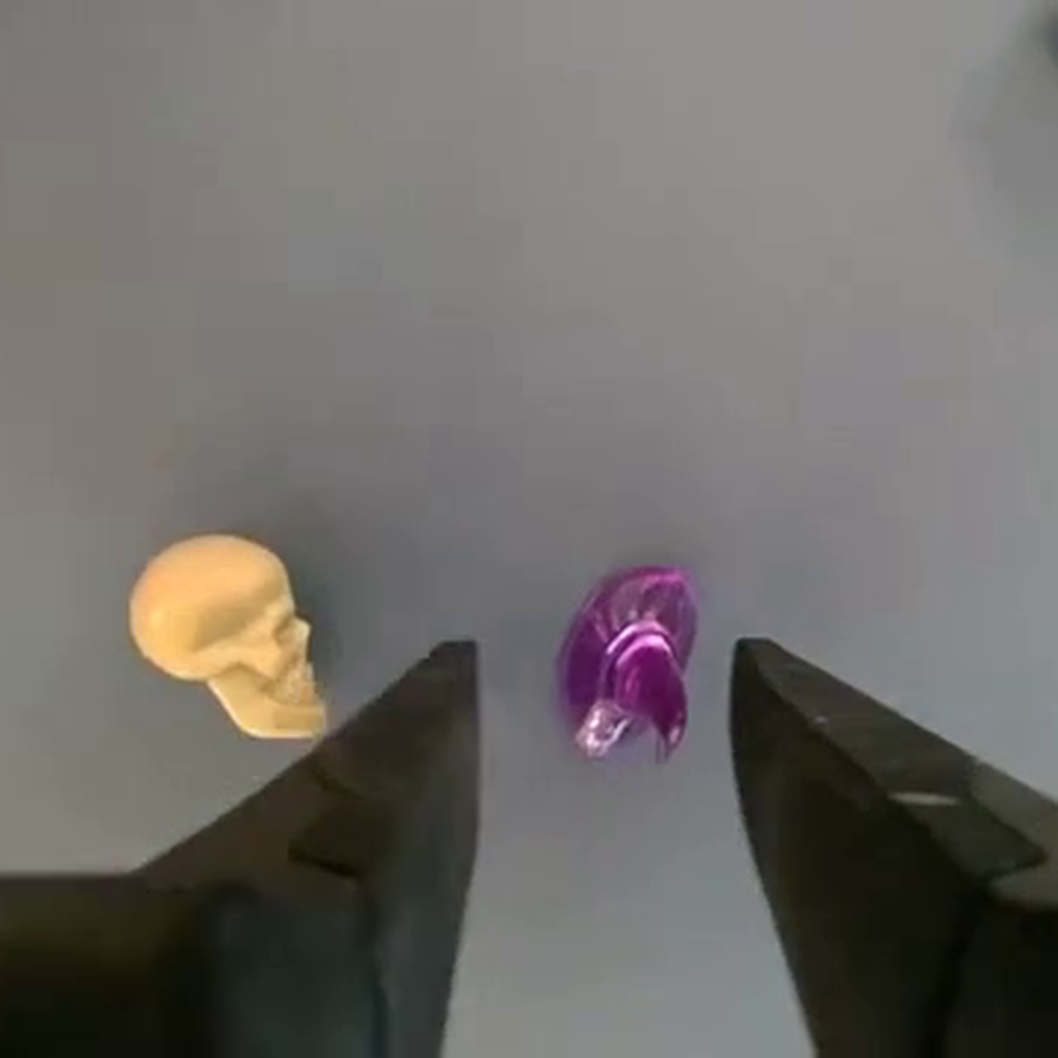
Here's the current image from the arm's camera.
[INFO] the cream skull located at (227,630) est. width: 1.7 centimeters
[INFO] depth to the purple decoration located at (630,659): 11.0 centimeters
